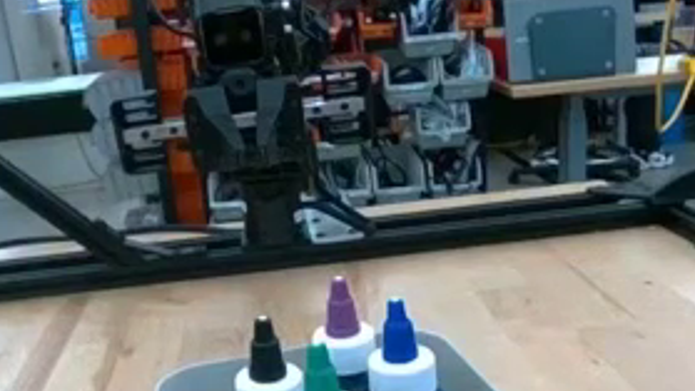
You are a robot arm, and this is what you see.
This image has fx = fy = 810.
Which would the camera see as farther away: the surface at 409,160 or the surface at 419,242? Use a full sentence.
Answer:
When the surface at 409,160 and the surface at 419,242 are compared by camera distance, the farther is the surface at 409,160.
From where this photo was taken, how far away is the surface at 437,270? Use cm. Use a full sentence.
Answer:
The image puts the surface at 437,270 at a depth of 70.4 cm.
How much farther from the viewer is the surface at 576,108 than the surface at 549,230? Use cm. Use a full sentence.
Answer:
Relative to the camera, the surface at 576,108 is deeper than the surface at 549,230 by 174.3 cm.
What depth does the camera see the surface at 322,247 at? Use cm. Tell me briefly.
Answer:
The camera depth at the surface at 322,247 is 74.5 cm.
